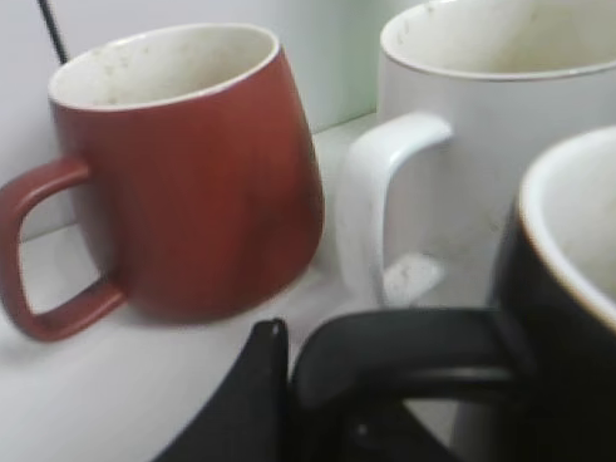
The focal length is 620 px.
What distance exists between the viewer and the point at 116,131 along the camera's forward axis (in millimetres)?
171

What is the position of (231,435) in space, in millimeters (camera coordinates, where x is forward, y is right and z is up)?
(80, -10, -26)

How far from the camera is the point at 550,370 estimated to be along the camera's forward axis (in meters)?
0.076

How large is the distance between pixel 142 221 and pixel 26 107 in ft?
0.341

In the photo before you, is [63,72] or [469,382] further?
[63,72]

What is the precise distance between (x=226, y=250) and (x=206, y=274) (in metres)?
0.011

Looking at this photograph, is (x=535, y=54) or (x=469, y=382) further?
(x=535, y=54)

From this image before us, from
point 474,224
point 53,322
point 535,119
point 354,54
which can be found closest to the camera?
point 535,119

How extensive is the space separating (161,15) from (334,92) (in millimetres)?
103

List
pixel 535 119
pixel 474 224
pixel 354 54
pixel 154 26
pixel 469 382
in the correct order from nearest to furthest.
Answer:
pixel 469 382
pixel 535 119
pixel 474 224
pixel 154 26
pixel 354 54

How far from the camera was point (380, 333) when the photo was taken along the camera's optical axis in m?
0.083

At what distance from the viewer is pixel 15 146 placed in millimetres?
255

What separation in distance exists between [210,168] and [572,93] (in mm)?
98

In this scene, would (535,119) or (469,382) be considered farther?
(535,119)

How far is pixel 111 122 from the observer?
17.1 centimetres

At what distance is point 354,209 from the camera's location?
0.505 ft

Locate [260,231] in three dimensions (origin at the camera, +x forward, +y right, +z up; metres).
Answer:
(0.198, -0.015, 0.000)

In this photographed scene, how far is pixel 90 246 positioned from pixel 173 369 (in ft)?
0.167

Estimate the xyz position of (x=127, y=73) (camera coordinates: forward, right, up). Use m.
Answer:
(0.226, -0.067, 0.059)

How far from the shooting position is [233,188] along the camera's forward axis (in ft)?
0.611

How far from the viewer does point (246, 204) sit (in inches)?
7.51

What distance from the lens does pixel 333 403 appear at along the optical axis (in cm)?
7.9

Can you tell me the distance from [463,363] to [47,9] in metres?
0.230
